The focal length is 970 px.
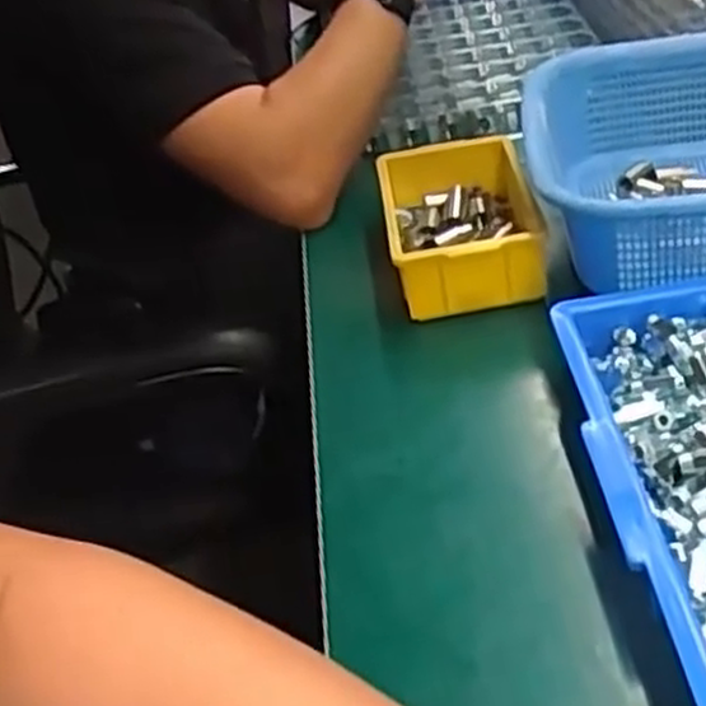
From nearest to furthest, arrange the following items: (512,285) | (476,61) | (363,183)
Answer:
(512,285), (363,183), (476,61)

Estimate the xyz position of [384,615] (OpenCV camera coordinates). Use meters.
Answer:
(0.017, 0.121, 0.459)

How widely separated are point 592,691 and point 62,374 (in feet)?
2.063

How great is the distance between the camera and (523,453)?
1.700 ft

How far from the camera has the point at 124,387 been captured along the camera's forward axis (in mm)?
902

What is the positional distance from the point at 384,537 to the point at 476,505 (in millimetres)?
48

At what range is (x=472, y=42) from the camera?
0.939 meters

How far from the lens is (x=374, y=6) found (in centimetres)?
73.2

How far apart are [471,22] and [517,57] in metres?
0.121

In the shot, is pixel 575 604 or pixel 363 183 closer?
pixel 575 604

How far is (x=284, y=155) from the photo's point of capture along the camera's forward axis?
2.318 feet

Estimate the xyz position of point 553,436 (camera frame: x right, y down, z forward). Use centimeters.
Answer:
(11.2, 4.6, 52.9)

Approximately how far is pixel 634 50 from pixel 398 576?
17.77 inches

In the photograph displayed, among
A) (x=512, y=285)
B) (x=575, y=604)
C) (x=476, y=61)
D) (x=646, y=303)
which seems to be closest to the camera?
(x=575, y=604)

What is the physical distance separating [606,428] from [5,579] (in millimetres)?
262

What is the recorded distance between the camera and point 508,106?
0.819 m

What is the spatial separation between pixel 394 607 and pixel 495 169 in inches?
13.93

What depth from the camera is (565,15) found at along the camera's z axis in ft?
3.162

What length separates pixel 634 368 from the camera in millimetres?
514

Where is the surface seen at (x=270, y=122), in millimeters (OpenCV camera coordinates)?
(-56, -165, 704)

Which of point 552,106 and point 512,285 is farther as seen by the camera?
point 552,106

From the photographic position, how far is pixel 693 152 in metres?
0.727

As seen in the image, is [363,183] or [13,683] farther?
[363,183]
